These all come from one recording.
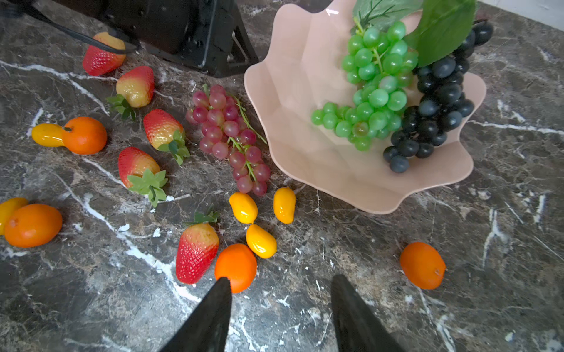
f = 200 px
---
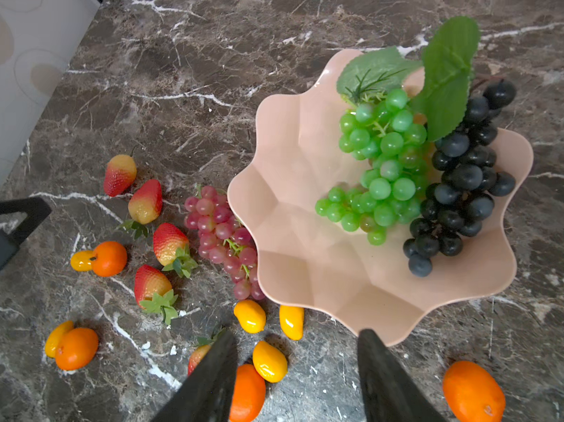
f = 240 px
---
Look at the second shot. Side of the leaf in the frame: right.
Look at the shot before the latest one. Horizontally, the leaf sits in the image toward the right.
